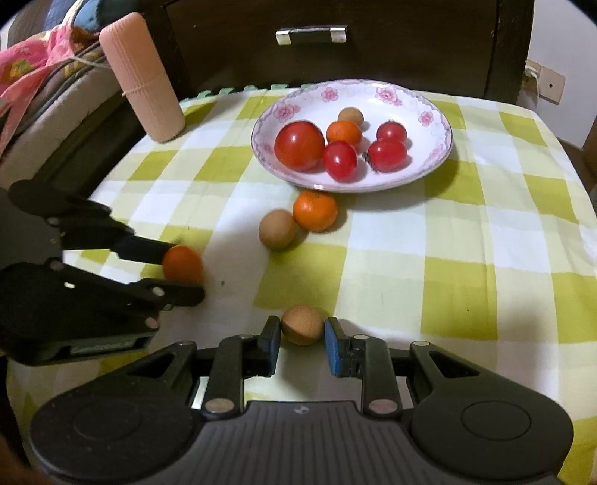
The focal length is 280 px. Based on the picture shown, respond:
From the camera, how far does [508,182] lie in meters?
0.193

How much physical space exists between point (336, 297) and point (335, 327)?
0.173 ft

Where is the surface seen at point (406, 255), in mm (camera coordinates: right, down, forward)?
(72, -3, 182)

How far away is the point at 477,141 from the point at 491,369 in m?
0.220

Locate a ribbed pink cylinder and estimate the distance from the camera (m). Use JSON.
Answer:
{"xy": [143, 77], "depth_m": 0.227}

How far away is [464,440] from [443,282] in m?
0.142

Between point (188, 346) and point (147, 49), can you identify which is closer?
point (188, 346)

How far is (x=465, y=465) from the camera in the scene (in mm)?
34

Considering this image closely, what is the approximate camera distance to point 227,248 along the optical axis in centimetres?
21.0

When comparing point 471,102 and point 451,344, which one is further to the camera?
point 471,102

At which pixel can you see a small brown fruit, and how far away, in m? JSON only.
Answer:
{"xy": [302, 324], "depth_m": 0.136}

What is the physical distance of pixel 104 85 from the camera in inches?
10.49

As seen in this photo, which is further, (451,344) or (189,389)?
(451,344)

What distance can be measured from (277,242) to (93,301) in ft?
0.411

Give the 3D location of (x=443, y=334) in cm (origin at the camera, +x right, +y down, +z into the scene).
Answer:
(8.7, 4.6, 15.0)

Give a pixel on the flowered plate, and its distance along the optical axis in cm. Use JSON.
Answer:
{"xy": [429, 167], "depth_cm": 17.5}

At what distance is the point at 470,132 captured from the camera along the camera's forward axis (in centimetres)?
23.2

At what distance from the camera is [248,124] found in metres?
0.298

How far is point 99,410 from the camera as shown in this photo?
4.4 centimetres

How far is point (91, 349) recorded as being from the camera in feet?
0.291
